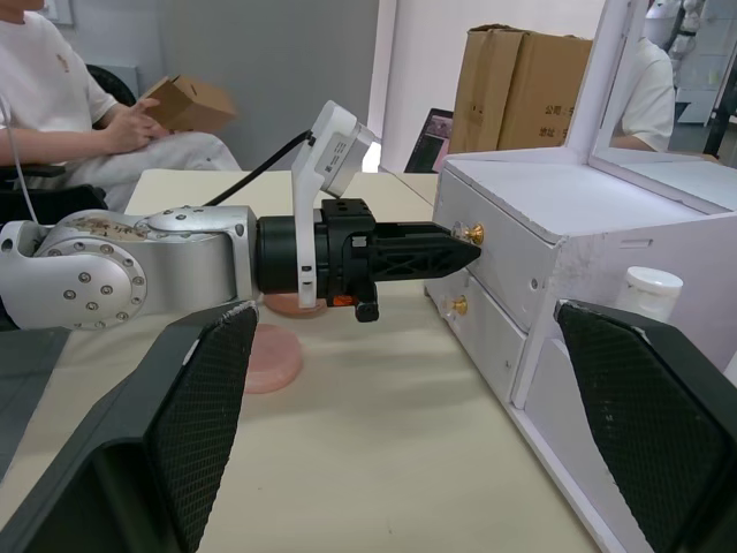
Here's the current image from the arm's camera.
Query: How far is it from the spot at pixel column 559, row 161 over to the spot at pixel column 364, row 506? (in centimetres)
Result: 30.4 centimetres.
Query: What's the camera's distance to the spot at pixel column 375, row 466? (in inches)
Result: 9.2 inches.
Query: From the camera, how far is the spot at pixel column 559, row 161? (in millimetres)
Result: 373 millimetres.
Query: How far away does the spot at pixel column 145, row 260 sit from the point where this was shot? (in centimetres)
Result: 23.5 centimetres.
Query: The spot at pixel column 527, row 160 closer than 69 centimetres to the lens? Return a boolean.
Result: True
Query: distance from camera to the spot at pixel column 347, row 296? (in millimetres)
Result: 281 millimetres.
